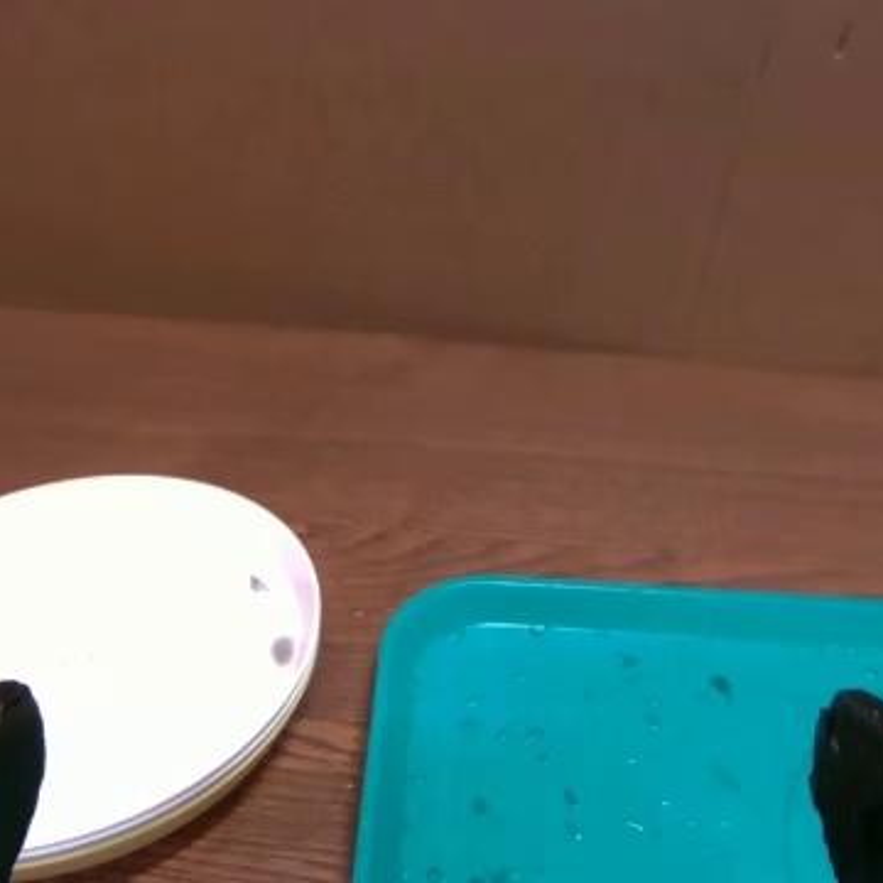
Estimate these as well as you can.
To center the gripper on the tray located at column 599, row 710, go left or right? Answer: right
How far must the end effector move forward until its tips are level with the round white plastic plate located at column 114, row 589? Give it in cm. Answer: 21.5
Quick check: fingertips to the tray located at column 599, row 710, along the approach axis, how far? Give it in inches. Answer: 6.3
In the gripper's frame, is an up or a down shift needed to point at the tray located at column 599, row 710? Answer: down
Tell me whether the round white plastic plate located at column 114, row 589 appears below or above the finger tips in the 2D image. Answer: above
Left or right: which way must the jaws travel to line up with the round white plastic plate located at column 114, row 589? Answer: left
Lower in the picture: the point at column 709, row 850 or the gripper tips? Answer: the point at column 709, row 850
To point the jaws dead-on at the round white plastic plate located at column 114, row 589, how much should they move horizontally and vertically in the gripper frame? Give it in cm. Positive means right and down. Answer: -14.0, 13.9
